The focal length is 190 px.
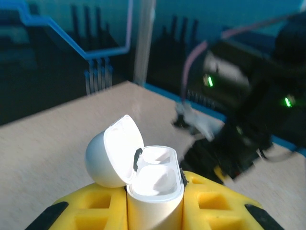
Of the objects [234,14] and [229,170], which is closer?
[229,170]

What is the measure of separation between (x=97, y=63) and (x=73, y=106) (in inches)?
6.98

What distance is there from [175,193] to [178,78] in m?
0.752

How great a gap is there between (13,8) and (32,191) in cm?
39.9

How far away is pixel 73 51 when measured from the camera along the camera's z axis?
0.576 m

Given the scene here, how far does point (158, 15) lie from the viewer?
73.4 centimetres

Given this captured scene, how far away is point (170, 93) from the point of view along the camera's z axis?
2.733 feet

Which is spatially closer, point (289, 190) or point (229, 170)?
point (229, 170)

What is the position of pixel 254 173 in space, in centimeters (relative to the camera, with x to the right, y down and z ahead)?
(25.7, 14.8, 46.6)

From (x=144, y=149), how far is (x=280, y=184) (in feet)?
1.599

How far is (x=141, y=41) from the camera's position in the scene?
79.5cm

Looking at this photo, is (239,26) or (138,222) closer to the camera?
(138,222)

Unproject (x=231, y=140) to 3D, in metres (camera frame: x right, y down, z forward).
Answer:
(0.098, 0.032, 0.232)

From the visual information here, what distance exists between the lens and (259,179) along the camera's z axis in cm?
45.2

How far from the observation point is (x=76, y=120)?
55.3cm

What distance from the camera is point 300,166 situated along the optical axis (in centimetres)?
51.2

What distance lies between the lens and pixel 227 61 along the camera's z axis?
190 mm

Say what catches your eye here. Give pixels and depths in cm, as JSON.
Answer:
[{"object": "case", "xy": [155, 179], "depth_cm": 7.4}]
